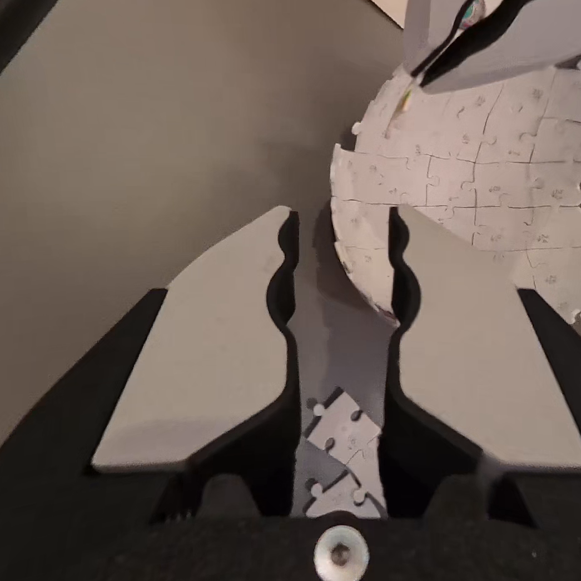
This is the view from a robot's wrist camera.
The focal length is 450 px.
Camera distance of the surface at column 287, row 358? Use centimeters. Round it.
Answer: 8 cm.
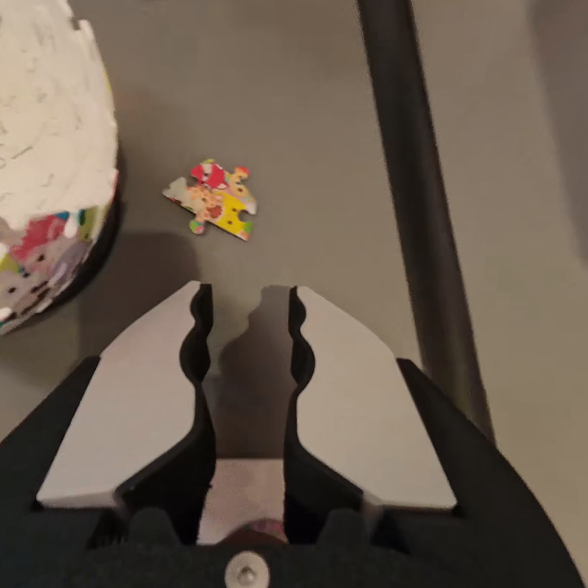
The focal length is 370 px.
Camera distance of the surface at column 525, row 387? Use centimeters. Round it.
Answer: 16 cm.
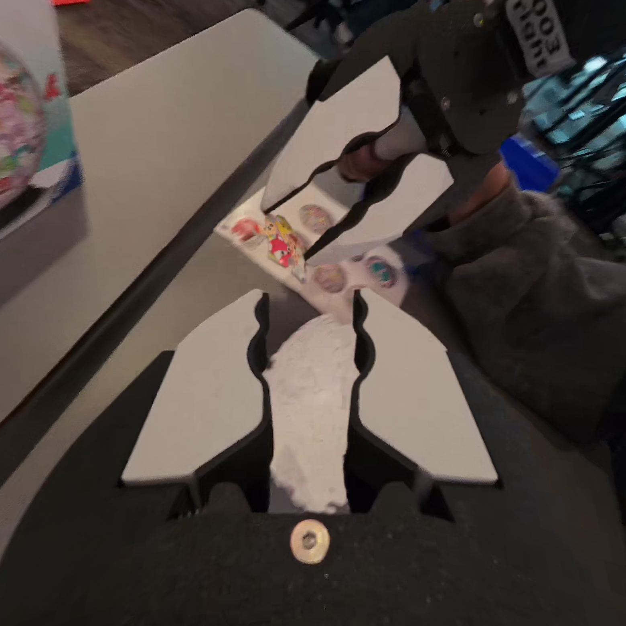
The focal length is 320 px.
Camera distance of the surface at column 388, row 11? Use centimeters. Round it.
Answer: 166 cm.
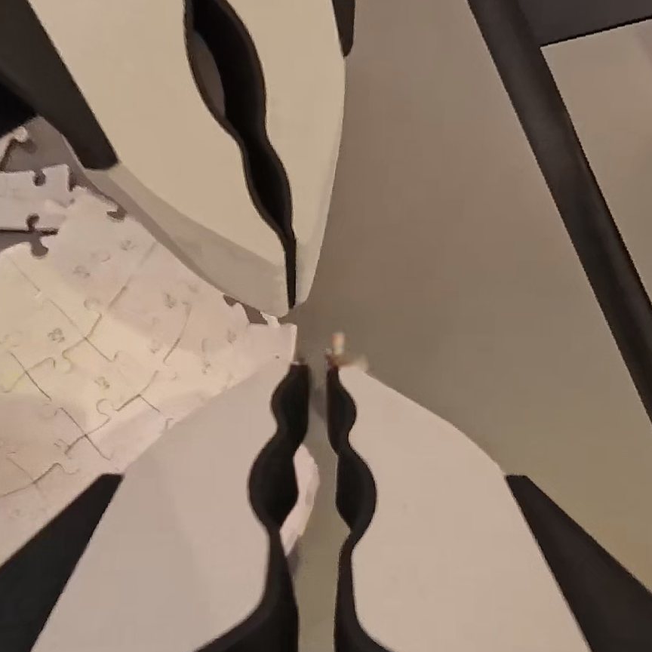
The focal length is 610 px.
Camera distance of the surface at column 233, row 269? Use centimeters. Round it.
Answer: 14 cm.
